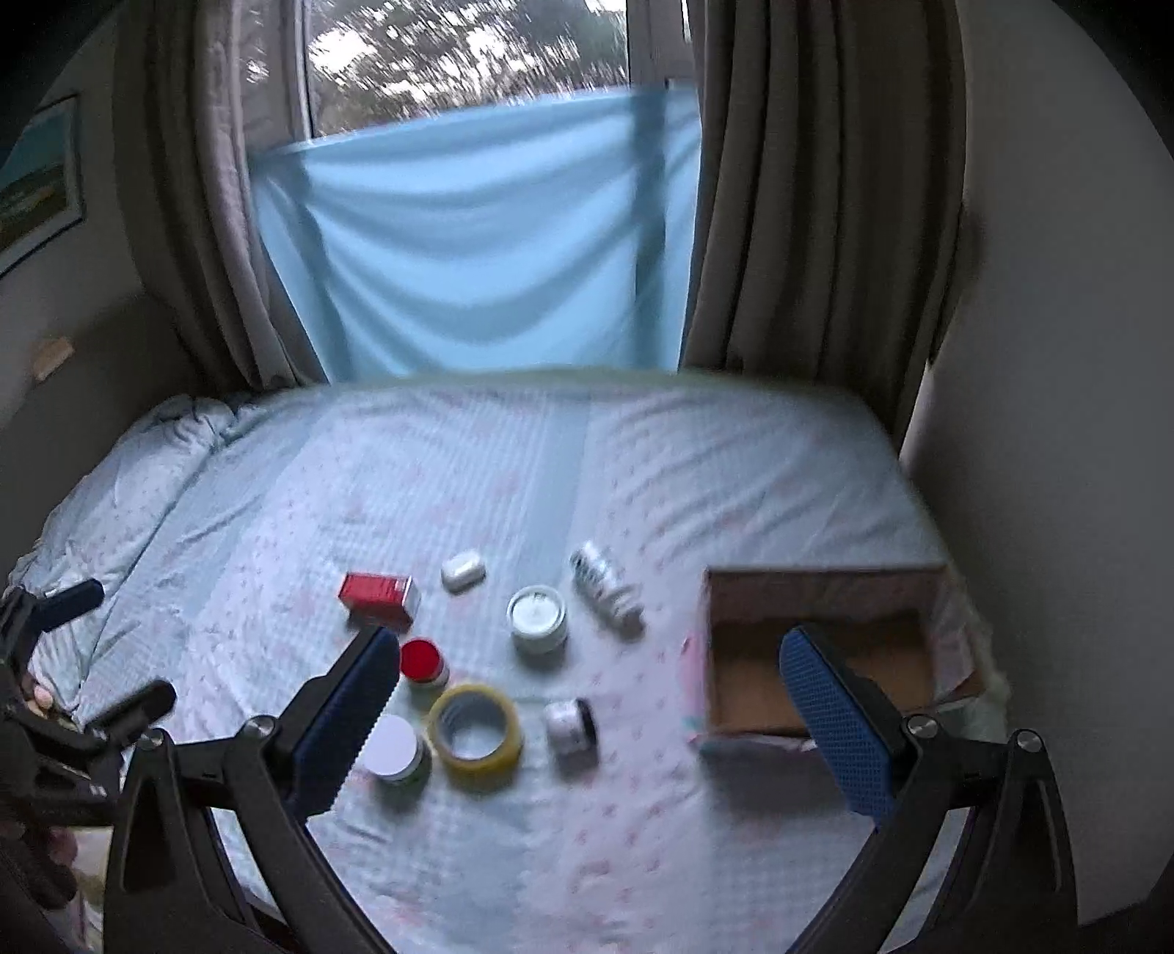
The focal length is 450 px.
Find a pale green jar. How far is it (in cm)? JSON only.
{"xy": [538, 616], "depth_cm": 48.9}
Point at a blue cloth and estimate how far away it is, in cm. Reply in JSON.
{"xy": [476, 243], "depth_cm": 94.4}
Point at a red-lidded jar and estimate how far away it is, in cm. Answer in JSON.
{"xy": [423, 660], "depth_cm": 45.3}
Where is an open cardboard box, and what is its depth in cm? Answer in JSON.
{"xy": [889, 662], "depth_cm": 41.9}
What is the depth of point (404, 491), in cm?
69.4
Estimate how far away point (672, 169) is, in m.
0.791
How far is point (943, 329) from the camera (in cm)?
65.3
